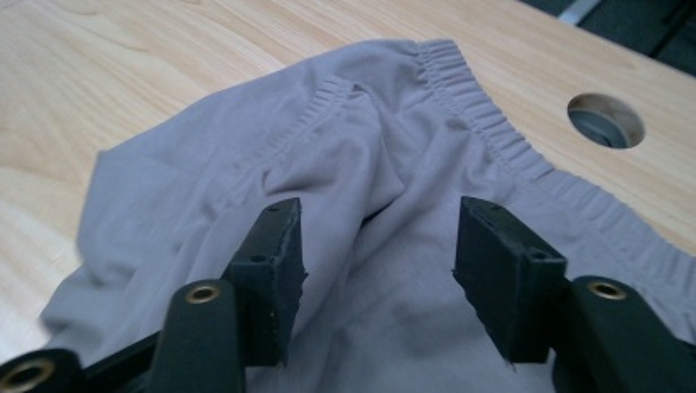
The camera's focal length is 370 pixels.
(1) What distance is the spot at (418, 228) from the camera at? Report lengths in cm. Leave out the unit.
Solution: 20
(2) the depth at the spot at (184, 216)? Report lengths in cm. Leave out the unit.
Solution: 20
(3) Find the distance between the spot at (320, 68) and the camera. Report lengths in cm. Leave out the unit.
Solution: 24
